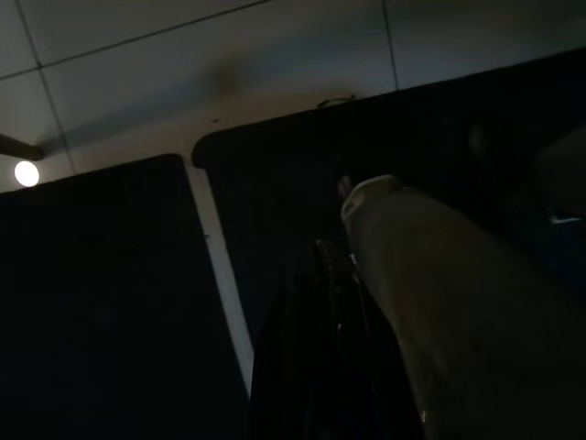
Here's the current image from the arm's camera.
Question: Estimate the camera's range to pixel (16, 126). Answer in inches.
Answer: 23 inches

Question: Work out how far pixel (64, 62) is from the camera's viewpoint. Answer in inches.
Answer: 22 inches

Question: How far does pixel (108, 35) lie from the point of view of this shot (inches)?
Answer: 22 inches

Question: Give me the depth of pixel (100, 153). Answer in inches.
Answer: 23 inches

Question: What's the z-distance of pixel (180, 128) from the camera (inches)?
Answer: 22 inches

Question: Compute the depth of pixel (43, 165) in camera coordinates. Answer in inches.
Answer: 24 inches

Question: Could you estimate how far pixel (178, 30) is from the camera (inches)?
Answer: 21 inches

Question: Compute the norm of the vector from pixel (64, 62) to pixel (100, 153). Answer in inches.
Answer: 6 inches

